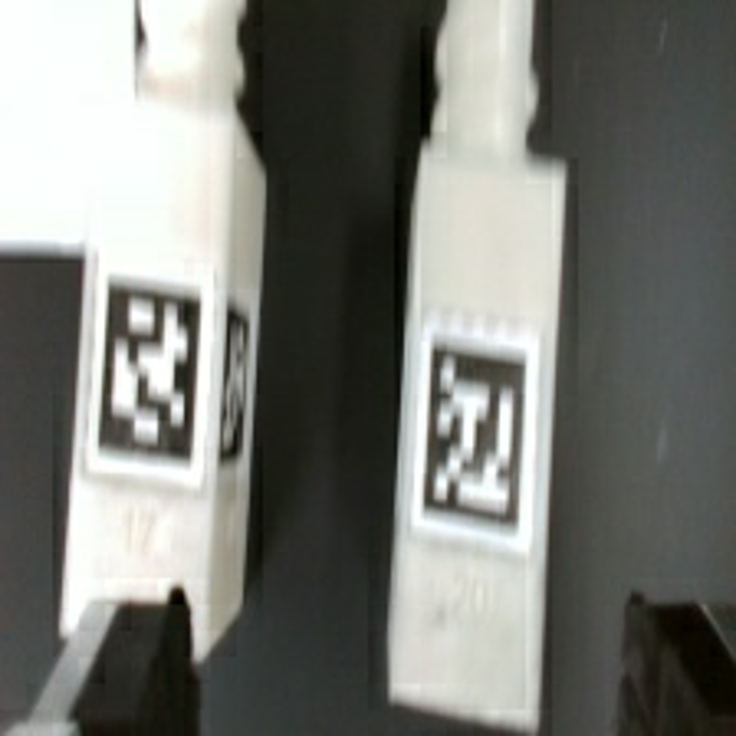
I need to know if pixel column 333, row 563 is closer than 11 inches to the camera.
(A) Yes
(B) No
A
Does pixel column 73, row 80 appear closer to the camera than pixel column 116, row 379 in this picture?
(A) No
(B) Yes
A
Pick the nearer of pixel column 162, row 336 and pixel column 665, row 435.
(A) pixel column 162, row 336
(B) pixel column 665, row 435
A
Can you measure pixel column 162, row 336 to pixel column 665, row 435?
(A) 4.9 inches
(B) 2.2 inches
A
